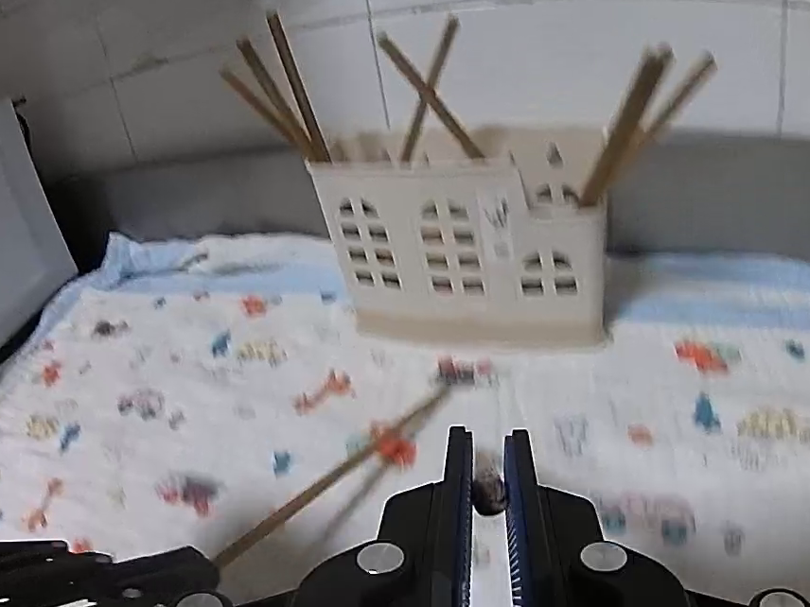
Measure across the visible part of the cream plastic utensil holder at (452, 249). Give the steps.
Real span ≈ 18.9 cm
Edge pixels: (331, 237), (604, 237)
Apparent span = 604 − 331 = 273 px
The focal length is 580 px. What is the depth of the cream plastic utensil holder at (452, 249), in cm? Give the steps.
Distance from the camera = focal length × real span ÷ apparent span = 580 × 18.9 ÷ 273 = 40.2 cm
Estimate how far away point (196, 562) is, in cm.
21.8
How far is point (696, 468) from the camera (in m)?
0.306
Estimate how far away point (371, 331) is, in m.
0.448
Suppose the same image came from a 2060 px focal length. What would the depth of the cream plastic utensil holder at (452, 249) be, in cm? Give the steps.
Distance from the camera = focal length × real span ÷ apparent span = 2060 × 18.9 ÷ 273 = 142.6 cm
